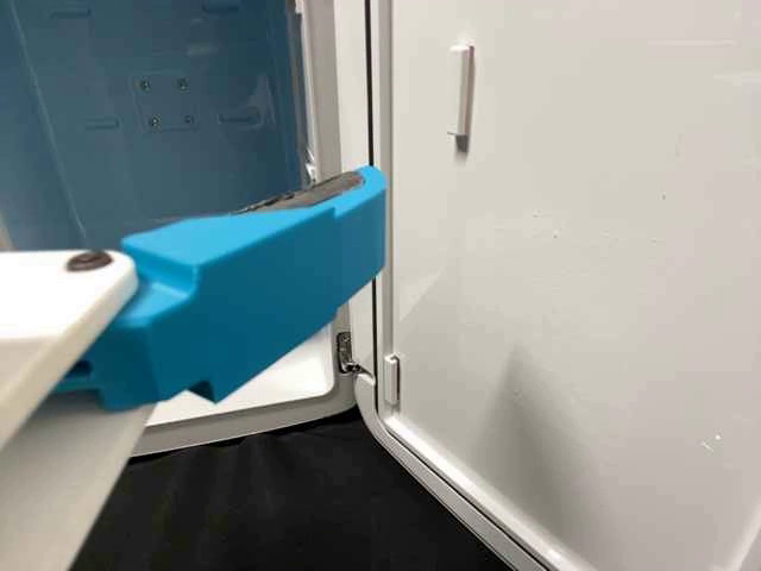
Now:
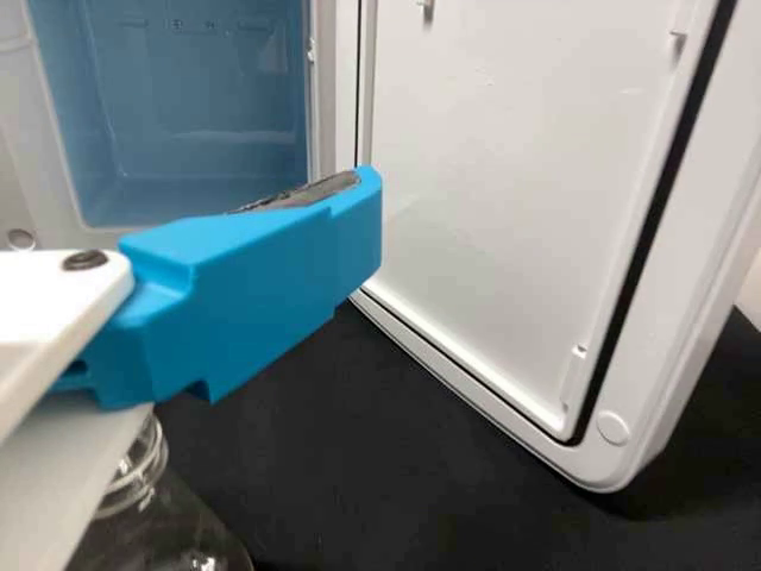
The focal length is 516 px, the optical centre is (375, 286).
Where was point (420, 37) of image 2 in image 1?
[451, 167]
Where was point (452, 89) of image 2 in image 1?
[500, 232]
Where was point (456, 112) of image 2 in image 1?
[506, 258]
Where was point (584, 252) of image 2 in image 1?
[715, 465]
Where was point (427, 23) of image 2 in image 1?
[461, 153]
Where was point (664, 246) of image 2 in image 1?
out of view
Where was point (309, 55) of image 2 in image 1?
[308, 166]
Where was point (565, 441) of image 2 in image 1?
out of view
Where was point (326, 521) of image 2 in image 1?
out of view
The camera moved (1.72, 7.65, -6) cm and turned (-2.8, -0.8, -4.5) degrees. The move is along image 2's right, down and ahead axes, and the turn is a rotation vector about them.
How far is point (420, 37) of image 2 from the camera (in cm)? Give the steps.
In image 1: (451, 167)
Lens distortion: small
With the camera's turn undone = (451, 167) rotated by (2.8, 0.8, 4.5) degrees = (470, 147)
Parallax in y = 147 - 37 = 110 px
Pixels from centre = 147 - 286 = -139 px
Depth = (focal length * move down - pixels from centre * move ahead) / parallax = (516 * 7.65 - (-139) * (-6)) / 110 = (3947.4 - 834) / 110 = 3113.4 / 110 = 28.3 cm
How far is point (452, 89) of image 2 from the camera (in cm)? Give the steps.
In image 1: (500, 232)
Lens distortion: small
With the camera's turn undone = (500, 232) rotated by (2.8, 0.8, 4.5) degrees = (513, 217)
Parallax in y = 217 - 89 = 128 px
Pixels from centre = 217 - 286 = -69 px
Depth = (focal length * move down - pixels from centre * move ahead) / parallax = (516 * 7.65 - (-69) * (-6)) / 128 = (3947.4 - 414) / 128 = 3533.4 / 128 = 27.6 cm
